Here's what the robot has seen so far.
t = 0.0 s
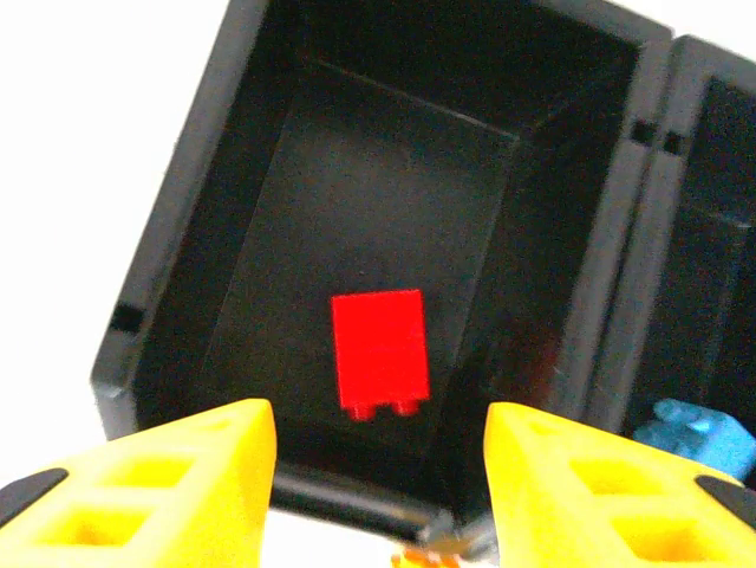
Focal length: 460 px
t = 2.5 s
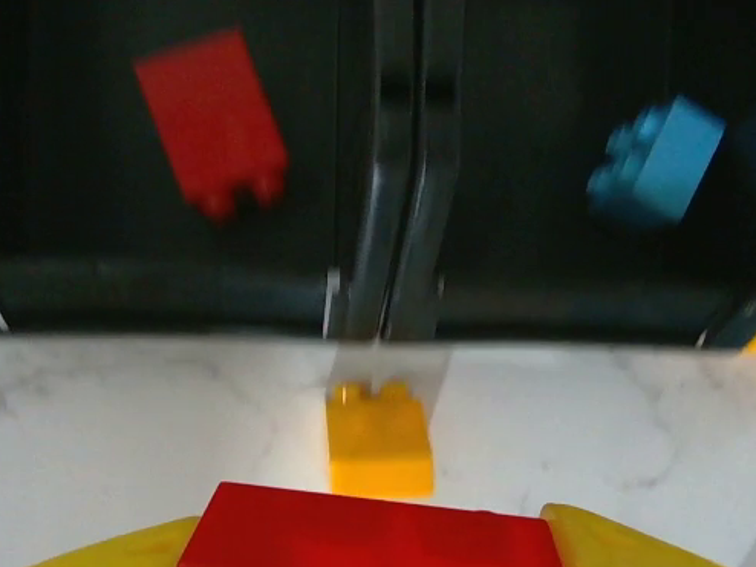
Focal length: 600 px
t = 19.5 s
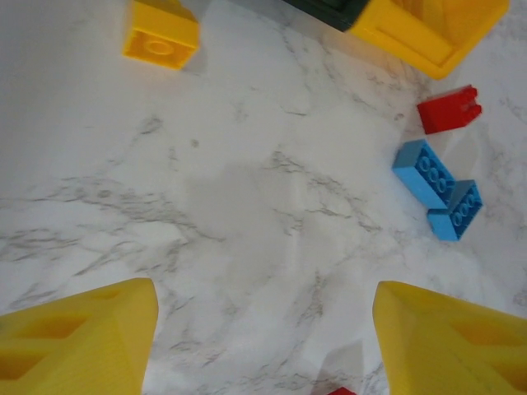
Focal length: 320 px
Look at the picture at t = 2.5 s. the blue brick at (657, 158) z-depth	185 mm
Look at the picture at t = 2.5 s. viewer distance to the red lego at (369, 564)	71 mm
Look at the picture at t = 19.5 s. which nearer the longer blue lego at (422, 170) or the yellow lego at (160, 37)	the yellow lego
